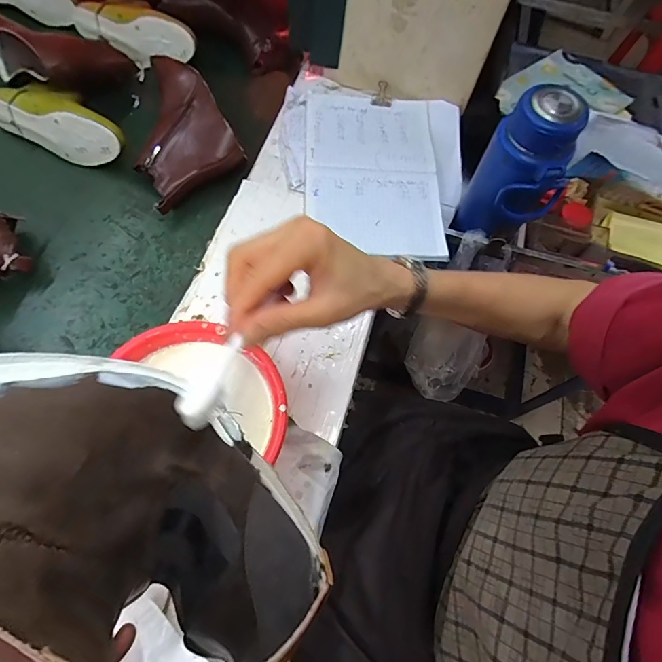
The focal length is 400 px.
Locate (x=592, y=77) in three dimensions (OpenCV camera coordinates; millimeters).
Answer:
(589, -571, 909)

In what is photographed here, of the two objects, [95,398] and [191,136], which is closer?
[95,398]

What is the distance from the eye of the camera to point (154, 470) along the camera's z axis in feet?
0.775

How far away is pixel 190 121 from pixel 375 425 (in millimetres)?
513

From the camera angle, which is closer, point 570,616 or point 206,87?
point 570,616

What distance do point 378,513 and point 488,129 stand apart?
696 mm

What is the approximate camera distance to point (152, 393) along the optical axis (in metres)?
0.228

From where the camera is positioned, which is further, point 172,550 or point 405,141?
point 405,141

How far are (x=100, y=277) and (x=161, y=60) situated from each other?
0.370 m

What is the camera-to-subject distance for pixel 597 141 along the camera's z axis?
0.606 metres

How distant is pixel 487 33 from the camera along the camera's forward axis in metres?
0.574

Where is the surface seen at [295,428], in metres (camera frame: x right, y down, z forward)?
(-0.041, 0.113, 0.466)

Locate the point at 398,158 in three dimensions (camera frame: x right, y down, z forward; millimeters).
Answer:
(105, -268, 628)

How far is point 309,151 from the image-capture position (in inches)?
25.02

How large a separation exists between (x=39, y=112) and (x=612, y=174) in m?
0.871

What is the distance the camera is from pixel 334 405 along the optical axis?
489 mm

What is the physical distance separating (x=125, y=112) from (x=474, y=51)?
579mm

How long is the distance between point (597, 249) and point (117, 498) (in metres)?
0.736

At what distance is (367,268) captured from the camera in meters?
0.295

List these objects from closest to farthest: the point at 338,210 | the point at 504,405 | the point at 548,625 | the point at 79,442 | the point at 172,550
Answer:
the point at 79,442
the point at 548,625
the point at 172,550
the point at 338,210
the point at 504,405

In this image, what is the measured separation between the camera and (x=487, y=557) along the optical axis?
0.286m

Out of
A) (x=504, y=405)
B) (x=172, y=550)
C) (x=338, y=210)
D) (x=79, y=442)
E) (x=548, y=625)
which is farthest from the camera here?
(x=504, y=405)

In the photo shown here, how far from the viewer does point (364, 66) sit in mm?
663
